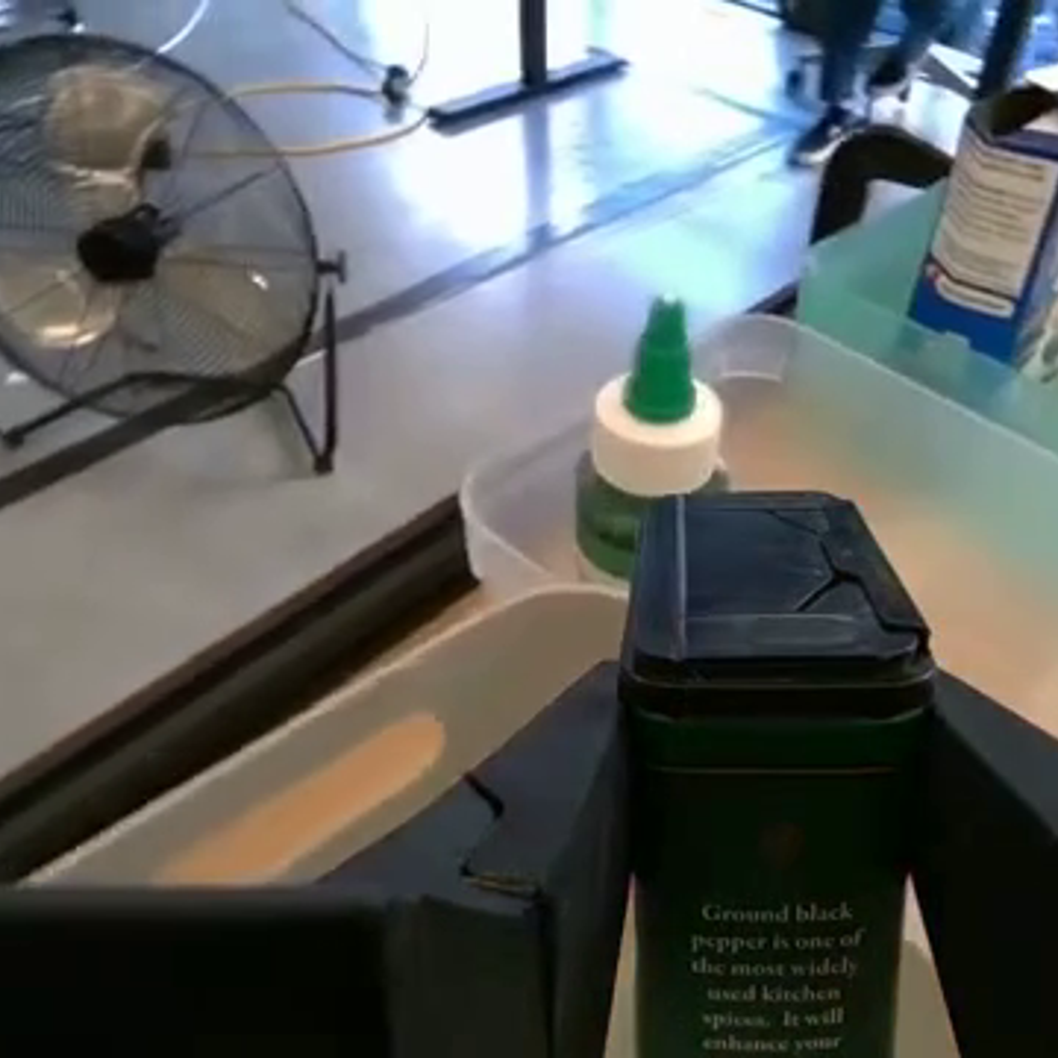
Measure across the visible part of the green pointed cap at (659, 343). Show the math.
True size ≈ 2.5 cm
Edges: (659, 298), (659, 421)
Size in pixels = 421 - 298 = 123 px
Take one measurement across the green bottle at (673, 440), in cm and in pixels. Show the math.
True size ≈ 2.6 cm
Edges: (592, 440), (718, 440)
Size in pixels = 718 - 592 = 126 px
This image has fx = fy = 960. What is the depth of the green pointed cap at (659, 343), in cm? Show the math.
Depth = focal length * true size / size in pixels = 960 * 2.5 / 123 = 19.5 cm
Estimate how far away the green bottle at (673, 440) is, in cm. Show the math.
Depth = focal length * true size / size in pixels = 960 * 2.6 / 126 = 19.8 cm
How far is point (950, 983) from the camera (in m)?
0.086
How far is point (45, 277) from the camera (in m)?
1.394
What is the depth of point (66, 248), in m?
1.381
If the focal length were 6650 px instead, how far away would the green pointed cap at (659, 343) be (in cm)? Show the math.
Depth = focal length * true size / size in pixels = 6650 * 2.5 / 123 = 135.2 cm
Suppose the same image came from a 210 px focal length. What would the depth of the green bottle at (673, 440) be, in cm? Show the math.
Depth = focal length * true size / size in pixels = 210 * 2.6 / 126 = 4.3 cm
